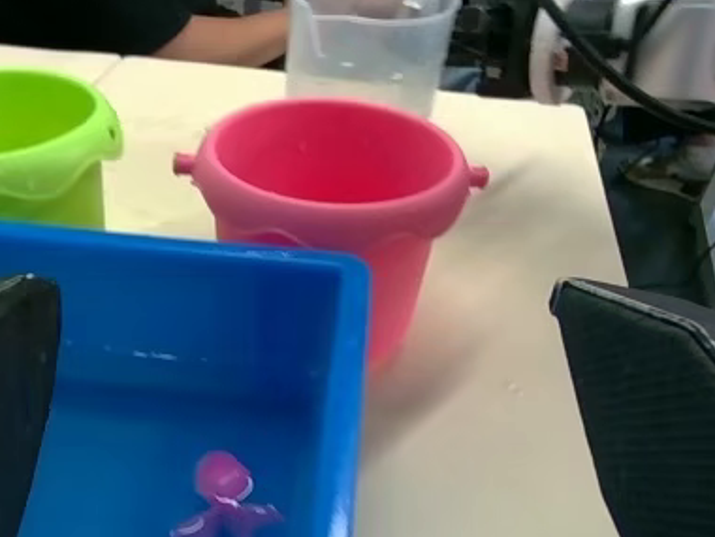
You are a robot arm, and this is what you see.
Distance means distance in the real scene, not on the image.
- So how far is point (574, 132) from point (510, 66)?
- 123 mm.
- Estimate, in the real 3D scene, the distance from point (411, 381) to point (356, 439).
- 130 mm.
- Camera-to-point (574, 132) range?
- 575 mm.
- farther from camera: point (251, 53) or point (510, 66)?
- Point (251, 53).
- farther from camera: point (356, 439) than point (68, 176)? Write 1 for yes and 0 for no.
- 0
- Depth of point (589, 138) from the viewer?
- 559 mm.
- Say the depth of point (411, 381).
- 340 mm.
